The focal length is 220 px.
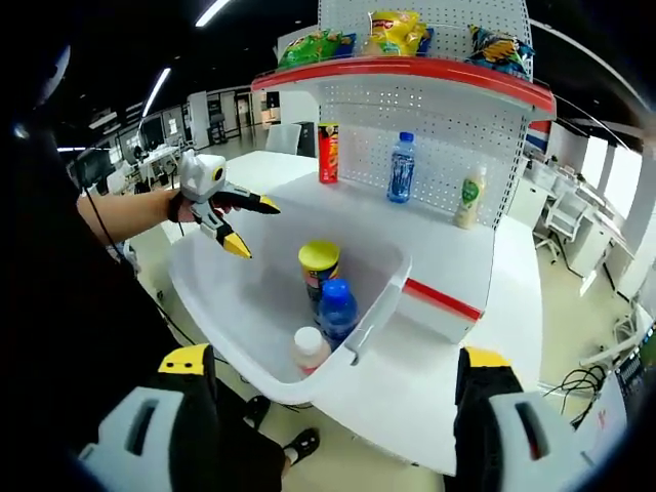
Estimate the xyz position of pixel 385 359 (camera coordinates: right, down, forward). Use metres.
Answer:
(0.106, 0.246, 0.418)

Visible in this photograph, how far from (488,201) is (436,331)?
0.396m

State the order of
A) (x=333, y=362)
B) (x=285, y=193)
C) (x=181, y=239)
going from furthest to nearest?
(x=285, y=193)
(x=181, y=239)
(x=333, y=362)

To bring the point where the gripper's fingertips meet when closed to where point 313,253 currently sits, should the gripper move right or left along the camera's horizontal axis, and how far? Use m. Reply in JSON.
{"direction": "left", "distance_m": 0.054}

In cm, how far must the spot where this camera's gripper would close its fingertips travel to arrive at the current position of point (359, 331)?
10.9

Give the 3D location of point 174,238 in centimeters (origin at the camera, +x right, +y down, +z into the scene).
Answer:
(-74.6, -3.7, 78.6)

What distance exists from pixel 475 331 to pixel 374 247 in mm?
364

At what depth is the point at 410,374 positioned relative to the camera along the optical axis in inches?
15.06

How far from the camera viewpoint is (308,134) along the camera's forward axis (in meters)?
2.797

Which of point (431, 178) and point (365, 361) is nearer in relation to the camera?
point (365, 361)

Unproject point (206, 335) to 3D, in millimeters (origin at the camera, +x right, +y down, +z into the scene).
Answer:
(-165, 112, 219)

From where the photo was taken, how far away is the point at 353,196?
652 mm

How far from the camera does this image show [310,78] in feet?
1.147

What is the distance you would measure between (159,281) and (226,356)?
2.072 metres

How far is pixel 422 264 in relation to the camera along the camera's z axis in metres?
0.413

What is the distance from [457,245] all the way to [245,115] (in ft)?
26.068

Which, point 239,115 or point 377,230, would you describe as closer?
point 377,230

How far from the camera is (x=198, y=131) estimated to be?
5.199 m

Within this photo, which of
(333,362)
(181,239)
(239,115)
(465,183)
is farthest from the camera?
(239,115)

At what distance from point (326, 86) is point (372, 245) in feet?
2.066

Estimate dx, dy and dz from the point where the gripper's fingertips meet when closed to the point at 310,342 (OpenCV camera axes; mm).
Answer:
(-49, 77, 147)

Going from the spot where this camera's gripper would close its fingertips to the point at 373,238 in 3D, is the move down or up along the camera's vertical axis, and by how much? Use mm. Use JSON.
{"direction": "up", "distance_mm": 70}

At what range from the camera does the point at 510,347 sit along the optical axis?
0.382 metres

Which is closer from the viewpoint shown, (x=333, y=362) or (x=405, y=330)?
(x=333, y=362)

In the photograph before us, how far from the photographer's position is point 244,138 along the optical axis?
5.964 m

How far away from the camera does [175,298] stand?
1407 millimetres

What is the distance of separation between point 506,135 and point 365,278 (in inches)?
20.80
